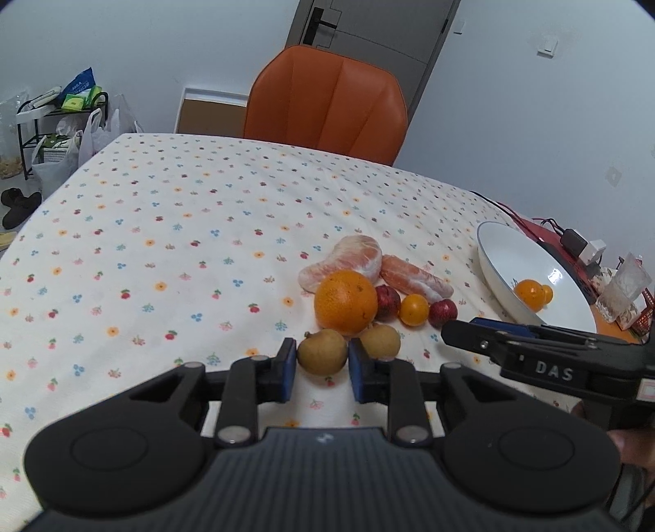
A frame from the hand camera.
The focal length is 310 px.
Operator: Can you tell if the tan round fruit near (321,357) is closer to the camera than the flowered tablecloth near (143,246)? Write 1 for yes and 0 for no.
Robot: 1
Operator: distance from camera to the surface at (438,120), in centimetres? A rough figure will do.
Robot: I'd say 149 cm.
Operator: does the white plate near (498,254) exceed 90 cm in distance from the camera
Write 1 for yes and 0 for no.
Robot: 0
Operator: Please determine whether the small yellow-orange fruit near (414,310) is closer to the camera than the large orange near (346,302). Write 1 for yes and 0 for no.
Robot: 0
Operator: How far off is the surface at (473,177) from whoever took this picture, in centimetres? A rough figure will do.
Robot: Approximately 125 cm.
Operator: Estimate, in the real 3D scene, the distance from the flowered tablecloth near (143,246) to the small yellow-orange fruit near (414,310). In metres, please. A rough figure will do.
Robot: It's about 0.21 m.
